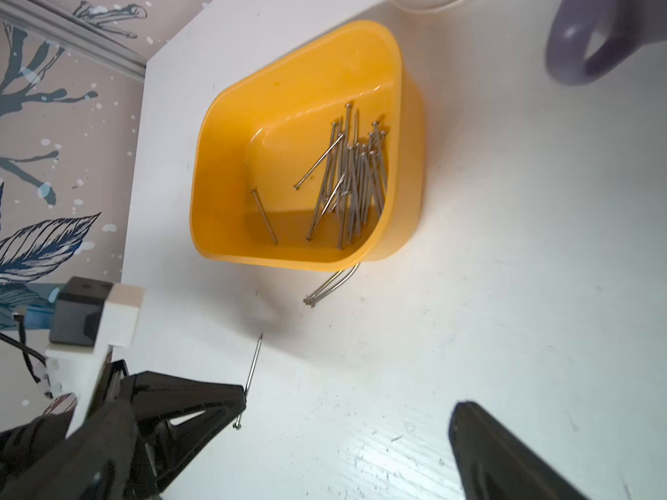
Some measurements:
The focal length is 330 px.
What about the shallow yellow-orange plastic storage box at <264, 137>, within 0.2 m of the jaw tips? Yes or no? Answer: no
